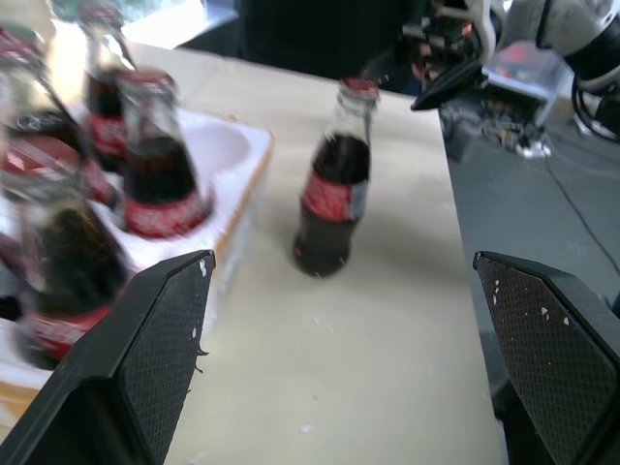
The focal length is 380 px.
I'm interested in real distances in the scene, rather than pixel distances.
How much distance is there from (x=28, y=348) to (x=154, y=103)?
131mm

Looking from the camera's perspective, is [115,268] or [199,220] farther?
[199,220]

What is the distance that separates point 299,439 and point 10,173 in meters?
0.215

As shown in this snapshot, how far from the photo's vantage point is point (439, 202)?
46.1 cm

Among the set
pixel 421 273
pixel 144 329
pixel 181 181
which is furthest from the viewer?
pixel 421 273

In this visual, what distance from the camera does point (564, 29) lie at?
353 millimetres

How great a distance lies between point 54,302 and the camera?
0.513 feet

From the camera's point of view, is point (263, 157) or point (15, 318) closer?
point (15, 318)

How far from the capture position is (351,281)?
350 millimetres

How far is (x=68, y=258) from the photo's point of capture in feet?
0.502

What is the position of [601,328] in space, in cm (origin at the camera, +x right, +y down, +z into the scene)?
(4.8, 1.6, 6.2)

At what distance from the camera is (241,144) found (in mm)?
315

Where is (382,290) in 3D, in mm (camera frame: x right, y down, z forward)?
(65, 51, 350)

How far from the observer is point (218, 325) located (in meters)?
0.294

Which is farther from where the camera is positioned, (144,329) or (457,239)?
(457,239)

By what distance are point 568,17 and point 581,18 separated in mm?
11

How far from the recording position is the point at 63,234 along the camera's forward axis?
148 mm

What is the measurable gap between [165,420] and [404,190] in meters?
0.429

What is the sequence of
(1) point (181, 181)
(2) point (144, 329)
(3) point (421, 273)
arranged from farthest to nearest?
(3) point (421, 273) → (1) point (181, 181) → (2) point (144, 329)

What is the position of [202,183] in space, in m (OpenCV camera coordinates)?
(-0.080, -0.038, 0.285)

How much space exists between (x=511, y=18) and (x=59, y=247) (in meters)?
0.415

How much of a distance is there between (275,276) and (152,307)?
274 millimetres

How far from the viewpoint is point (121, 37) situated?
27.3 cm
